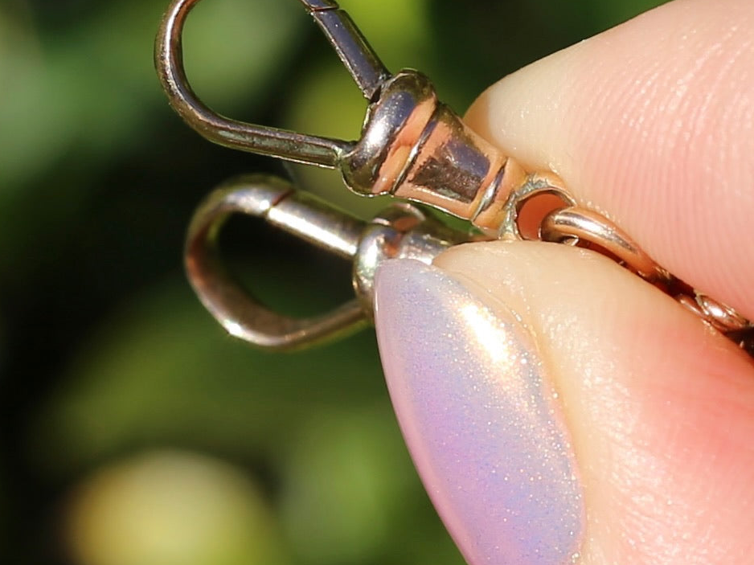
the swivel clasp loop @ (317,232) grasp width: 0.8 centimeters.
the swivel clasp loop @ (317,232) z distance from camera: 9.3 centimeters.
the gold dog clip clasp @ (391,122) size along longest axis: 2.0 centimeters.
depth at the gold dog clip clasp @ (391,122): 8.5 centimeters.
